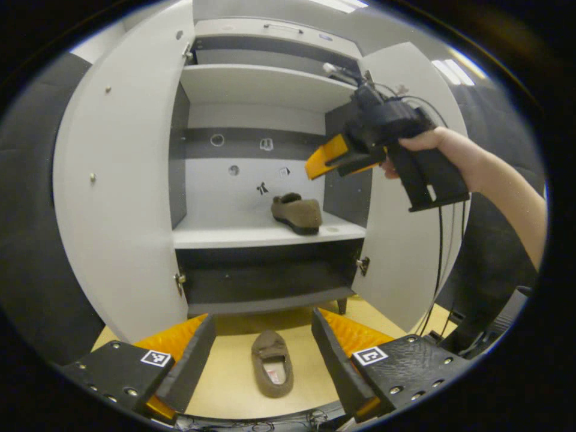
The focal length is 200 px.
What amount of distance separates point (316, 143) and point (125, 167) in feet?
2.073

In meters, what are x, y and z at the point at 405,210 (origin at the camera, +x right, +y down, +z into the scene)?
(0.265, -0.015, 0.372)

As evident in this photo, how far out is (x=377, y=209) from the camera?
1.498 feet

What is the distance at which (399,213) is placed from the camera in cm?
38.8

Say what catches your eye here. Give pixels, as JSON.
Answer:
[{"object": "tan floor", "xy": [232, 390]}]

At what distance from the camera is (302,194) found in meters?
0.684

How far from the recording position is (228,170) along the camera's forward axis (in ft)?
1.877

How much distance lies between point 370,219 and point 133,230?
51.2cm

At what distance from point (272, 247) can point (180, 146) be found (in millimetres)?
483

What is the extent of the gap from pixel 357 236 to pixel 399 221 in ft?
0.440

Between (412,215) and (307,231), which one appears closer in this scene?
(412,215)

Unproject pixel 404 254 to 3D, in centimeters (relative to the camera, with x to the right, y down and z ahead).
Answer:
(27.2, 9.5, 37.4)

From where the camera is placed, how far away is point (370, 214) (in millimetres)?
482

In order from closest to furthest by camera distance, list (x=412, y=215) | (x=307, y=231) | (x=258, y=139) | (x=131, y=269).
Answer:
(x=131, y=269), (x=412, y=215), (x=307, y=231), (x=258, y=139)

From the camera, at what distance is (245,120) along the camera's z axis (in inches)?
21.71

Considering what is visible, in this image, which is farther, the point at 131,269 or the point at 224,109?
the point at 224,109

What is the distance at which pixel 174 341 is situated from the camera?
0.256 ft

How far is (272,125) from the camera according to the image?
58.7 cm
